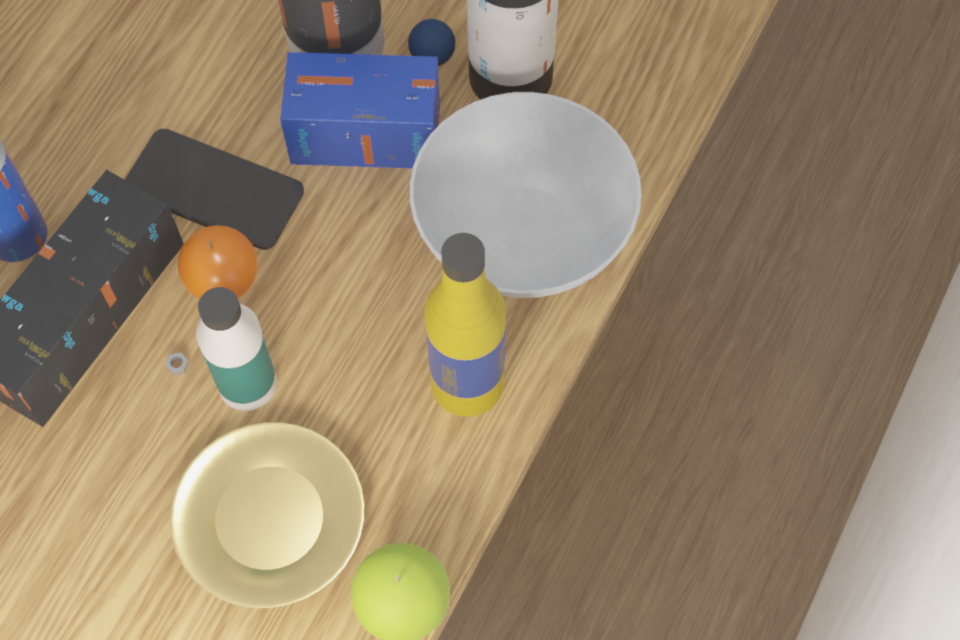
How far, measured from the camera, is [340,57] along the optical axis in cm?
128.7

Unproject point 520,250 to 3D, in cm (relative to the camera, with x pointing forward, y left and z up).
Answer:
(128.7, -3.4, 5.9)

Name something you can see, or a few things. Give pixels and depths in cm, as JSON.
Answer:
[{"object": "ball", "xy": [432, 40], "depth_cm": 133.6}]

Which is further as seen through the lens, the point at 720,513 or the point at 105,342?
the point at 720,513

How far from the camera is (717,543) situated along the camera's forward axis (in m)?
1.870

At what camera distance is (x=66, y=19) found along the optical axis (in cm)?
139.6

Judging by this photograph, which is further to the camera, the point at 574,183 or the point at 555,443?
the point at 555,443

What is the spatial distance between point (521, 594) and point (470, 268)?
35.40 inches

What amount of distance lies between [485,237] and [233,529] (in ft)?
1.067

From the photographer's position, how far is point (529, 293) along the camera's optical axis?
1.200 meters

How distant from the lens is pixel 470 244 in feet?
3.391

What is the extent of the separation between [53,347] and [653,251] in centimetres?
104.1

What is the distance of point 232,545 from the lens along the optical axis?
1.179 metres

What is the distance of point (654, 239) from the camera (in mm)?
2050

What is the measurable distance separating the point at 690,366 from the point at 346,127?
2.725 ft

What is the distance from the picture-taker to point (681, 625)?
1.827 meters

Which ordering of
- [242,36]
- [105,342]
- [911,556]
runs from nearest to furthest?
[911,556] → [105,342] → [242,36]

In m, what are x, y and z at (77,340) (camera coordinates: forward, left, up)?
(1.205, 0.320, -0.016)
